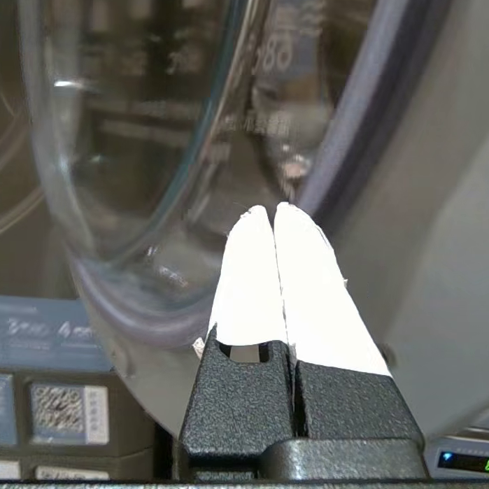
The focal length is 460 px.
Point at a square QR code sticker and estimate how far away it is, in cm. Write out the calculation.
Location: (69, 407)
Edges: (32, 413), (107, 415)
Span in pixels = sqrt((107 - 32)^2 + (415 - 413)^2) = 75 px
Physical span: about 9.8 cm
Distance from the camera = focal length * physical span / span in pixels = 460 * 9.8 / 75 = 60.1 cm
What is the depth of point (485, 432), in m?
0.510
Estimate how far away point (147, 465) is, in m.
0.639
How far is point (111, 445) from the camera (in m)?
0.605
